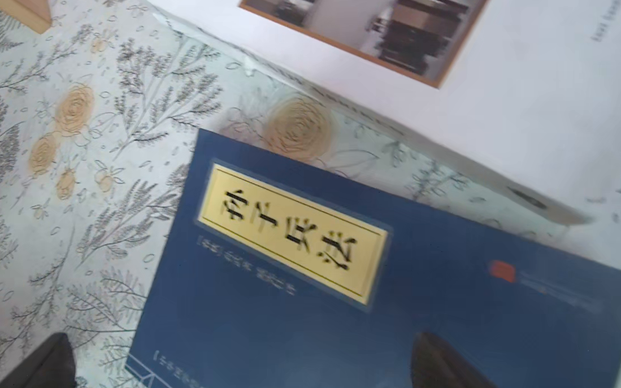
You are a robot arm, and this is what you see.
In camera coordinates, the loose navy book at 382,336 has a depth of 16.9 cm.
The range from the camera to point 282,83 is 21.7 cm.
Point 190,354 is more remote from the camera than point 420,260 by 3.0 cm.
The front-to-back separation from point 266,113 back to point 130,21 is 4.2 cm.
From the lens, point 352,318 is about 17.3 cm away.
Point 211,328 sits 19.3 cm from the camera.
